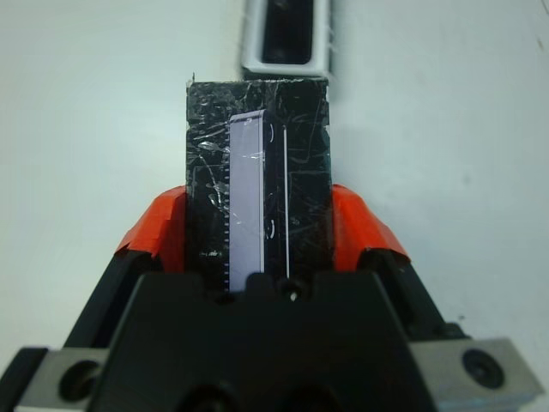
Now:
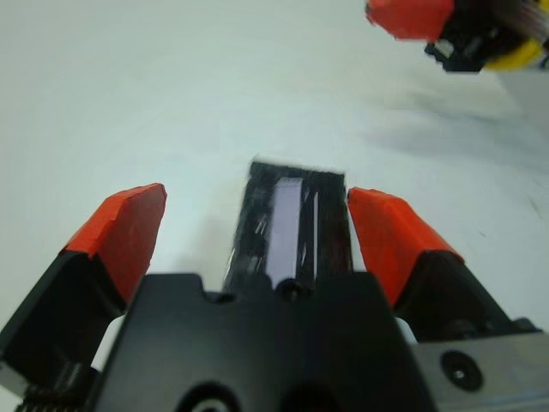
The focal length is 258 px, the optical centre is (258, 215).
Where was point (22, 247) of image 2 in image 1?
[74, 52]
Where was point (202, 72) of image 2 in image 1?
out of view
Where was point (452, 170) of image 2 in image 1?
out of view
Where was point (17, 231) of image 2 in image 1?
[66, 42]
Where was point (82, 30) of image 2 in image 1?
out of view
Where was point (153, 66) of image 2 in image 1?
out of view
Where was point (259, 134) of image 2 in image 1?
out of view
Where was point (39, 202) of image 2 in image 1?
[75, 20]
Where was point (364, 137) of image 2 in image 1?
out of view
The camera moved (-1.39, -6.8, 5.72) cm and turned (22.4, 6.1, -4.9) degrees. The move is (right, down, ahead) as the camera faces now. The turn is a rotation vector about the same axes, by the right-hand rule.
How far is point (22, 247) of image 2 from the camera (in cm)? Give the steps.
Same point in image 1: (74, 52)
Lens distortion: small
Without the rotation = (74, 52) rotated by (-22.4, -6.1, 4.9) degrees = (73, 149)
Parallax in y = 149 - 247 = -98 px
Pixels from centre = 149 - 215 = -66 px
Depth = (focal length · move down - pixels from centre · move ahead) / parallax = (258 · (-6.8) - (-66) · 5.72) / (-98) = (-1754.4 - (-377.52)) / (-98) = -1376.88 / (-98) = 14.0 cm
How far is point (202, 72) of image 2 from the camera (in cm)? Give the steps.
Same point in image 1: out of view, so can't triangulate
Depth by eye ≈ 25.1 cm
